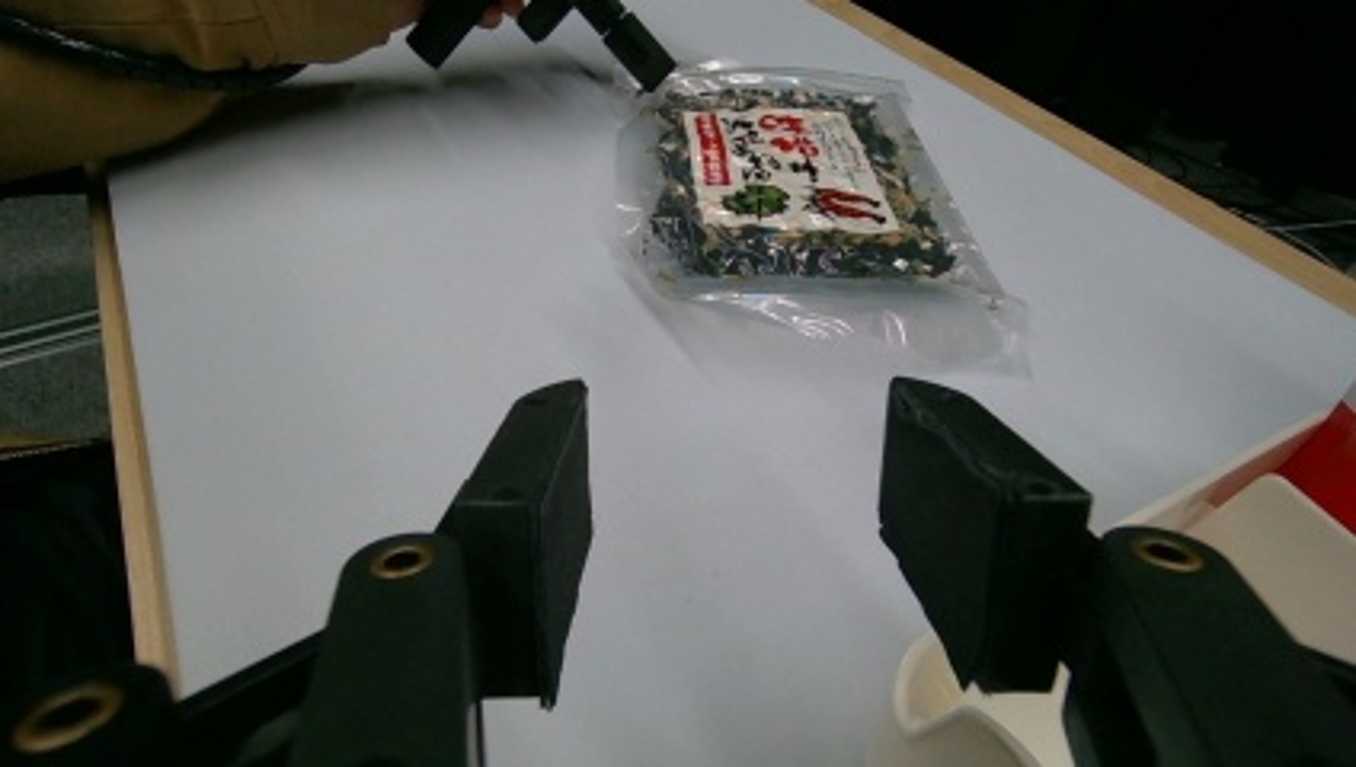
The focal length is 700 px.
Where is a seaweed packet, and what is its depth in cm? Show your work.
Position in the image: (797, 225)
Edge pixels: (622, 150), (972, 240)
Size in the image = √((972 − 622)² + (240 − 150)²) = 361 px
Real size ≈ 19.0 cm
Depth = focal length × real size / size in the image = 700 × 19.0 / 361 = 36.8 cm
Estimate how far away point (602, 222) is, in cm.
35.4
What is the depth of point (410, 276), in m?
0.32
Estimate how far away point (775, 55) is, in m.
0.50
